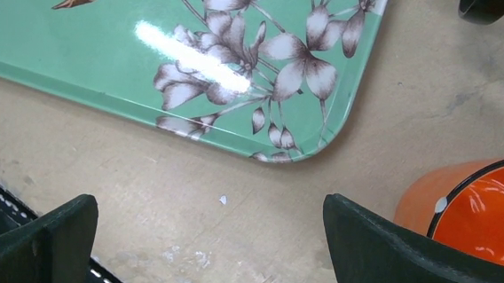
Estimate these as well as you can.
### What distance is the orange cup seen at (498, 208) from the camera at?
22.8 cm

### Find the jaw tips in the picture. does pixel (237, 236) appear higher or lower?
lower

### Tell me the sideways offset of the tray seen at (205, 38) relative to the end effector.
0.4 cm left

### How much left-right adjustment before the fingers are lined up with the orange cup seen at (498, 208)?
17.2 cm right

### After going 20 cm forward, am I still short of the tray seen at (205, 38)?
no

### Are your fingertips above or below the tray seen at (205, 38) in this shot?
below

